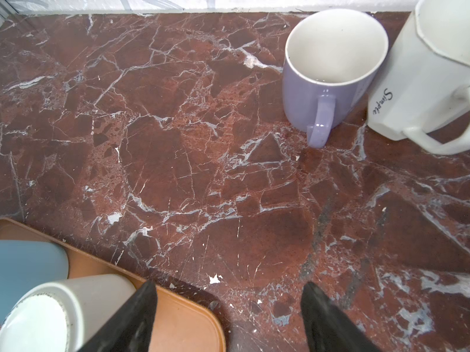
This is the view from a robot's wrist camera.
Scanning the image from right to left, is the lilac mug at (336, 49) passed before the white mug at (445, 71)?
A) no
B) yes
=> A) no
Suppose the lens is sharp at the distance of the lilac mug at (336, 49). Is the white mug at (445, 71) blurry from being behind the focus or in front of the focus?
A) in front of the focus
B) behind the focus
=> A) in front of the focus
Which piece, right or left, would the white mug at (445, 71) land in if the picture were sliced top to bottom at a point between the white mug at (445, 71) and the lilac mug at (336, 49)?
A) left
B) right
=> B) right
